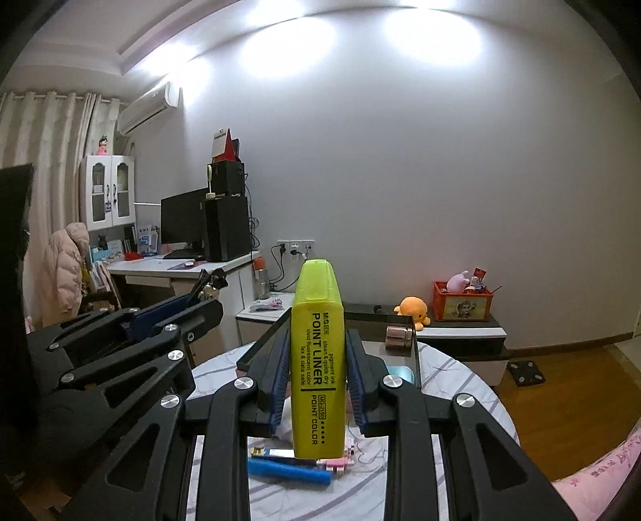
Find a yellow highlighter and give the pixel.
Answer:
(317, 360)

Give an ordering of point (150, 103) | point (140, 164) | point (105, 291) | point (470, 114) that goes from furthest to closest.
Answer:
point (140, 164) > point (150, 103) > point (105, 291) > point (470, 114)

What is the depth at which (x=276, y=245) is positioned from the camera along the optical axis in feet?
5.11

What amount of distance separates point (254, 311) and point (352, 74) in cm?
157.0

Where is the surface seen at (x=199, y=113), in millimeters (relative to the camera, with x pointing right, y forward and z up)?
(-910, 1479, 1270)

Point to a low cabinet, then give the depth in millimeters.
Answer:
[460, 336], 1008 millimeters

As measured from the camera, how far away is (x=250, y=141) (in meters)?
1.43

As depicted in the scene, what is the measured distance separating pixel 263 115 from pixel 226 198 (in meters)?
0.65

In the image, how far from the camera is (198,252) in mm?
1552

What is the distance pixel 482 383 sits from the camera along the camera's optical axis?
318 mm

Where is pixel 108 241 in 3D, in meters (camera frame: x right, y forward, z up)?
(-1.990, 1.738, 0.318)

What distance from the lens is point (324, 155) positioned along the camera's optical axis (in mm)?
1340

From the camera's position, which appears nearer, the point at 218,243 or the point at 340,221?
the point at 218,243

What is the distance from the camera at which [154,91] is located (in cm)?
135.2

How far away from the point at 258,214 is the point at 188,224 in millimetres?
502

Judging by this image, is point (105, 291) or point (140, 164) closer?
point (105, 291)

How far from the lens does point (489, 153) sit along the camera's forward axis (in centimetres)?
105.7

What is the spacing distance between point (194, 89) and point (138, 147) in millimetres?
850

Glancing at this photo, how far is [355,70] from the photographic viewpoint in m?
1.13
